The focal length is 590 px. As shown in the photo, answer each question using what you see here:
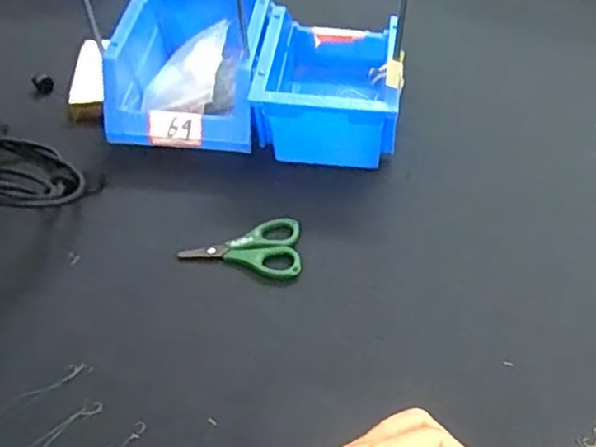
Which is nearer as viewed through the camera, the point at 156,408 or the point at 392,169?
the point at 156,408

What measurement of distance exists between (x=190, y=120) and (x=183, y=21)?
0.172 metres

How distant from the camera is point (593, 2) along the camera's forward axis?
78.9 centimetres

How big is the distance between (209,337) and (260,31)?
0.948 ft

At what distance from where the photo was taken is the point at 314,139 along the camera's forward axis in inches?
21.37

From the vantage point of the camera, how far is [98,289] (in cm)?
49.5

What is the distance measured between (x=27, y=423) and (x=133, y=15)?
369 mm

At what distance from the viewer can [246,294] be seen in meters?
0.477

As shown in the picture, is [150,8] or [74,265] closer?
[74,265]

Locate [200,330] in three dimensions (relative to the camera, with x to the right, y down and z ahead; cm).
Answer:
(-7.2, 8.3, 46.2)

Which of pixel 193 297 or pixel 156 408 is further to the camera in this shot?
pixel 193 297

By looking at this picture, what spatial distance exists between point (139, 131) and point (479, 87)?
0.351m

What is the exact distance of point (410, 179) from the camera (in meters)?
0.565

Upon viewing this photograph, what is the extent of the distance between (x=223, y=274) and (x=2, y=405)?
0.176m

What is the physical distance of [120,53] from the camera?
1.872ft

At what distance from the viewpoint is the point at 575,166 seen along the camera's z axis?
566mm

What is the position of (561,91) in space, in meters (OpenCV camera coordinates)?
(0.297, -0.149, 0.647)

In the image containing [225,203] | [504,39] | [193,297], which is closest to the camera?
[193,297]

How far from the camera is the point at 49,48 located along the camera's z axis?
0.841 metres

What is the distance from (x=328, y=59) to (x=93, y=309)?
346mm

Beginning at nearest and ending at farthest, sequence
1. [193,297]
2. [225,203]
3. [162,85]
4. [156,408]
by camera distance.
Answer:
[156,408], [193,297], [225,203], [162,85]

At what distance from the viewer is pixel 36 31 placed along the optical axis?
831mm

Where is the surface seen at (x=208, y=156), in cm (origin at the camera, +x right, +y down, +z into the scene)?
(-7.5, -5.6, 55.8)
